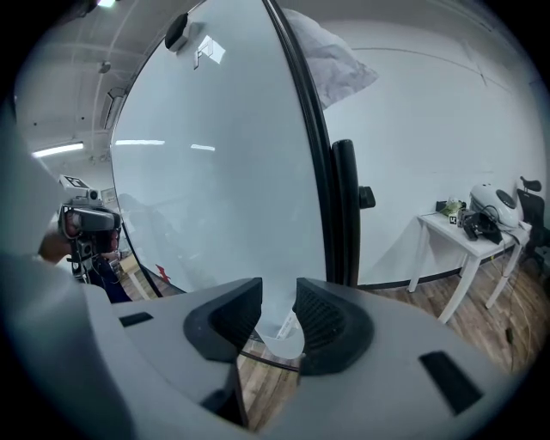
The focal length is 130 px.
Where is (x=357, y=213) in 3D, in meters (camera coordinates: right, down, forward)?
(0.081, -0.004, 0.119)

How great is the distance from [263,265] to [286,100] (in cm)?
22.7

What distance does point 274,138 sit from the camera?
136 mm

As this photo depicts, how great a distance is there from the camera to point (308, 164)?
0.438ft

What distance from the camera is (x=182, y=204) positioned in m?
0.23

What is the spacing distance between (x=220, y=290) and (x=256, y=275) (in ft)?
0.48

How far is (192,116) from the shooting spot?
16.1 centimetres

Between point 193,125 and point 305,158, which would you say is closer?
point 305,158

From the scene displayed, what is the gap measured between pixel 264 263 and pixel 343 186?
15.6 centimetres

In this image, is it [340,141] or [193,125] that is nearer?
[340,141]

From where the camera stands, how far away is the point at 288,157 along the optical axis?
13.9cm

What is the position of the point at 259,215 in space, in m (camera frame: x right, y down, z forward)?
(-0.025, -0.003, 0.175)

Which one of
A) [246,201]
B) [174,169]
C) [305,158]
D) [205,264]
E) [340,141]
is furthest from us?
[205,264]

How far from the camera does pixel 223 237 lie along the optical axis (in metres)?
0.21

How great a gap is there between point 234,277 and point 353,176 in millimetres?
255

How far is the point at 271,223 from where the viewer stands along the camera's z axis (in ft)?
0.57

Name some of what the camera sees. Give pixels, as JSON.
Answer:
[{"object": "white cup", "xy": [281, 333]}]

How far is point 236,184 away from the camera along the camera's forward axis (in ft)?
0.56
